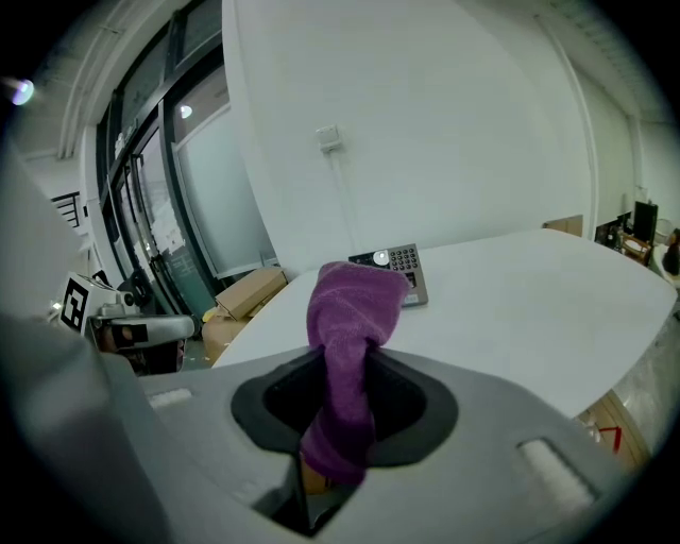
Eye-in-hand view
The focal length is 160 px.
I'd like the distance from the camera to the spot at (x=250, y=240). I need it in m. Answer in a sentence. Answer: The spot at (x=250, y=240) appears at a camera distance of 1.094 meters.
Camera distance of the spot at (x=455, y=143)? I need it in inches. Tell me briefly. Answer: The depth of the spot at (x=455, y=143) is 18.7 inches.
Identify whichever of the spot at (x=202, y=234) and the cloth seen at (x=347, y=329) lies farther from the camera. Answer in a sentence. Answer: Depth comparison of the spot at (x=202, y=234) and the cloth seen at (x=347, y=329): the farther is the spot at (x=202, y=234).
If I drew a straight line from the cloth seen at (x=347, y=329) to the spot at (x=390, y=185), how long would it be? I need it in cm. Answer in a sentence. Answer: The real-world distance between the cloth seen at (x=347, y=329) and the spot at (x=390, y=185) is approximately 64.1 centimeters.
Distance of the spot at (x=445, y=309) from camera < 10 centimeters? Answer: nope
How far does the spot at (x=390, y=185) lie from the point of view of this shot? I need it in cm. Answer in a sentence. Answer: The z-distance from the camera to the spot at (x=390, y=185) is 58.1 centimeters.
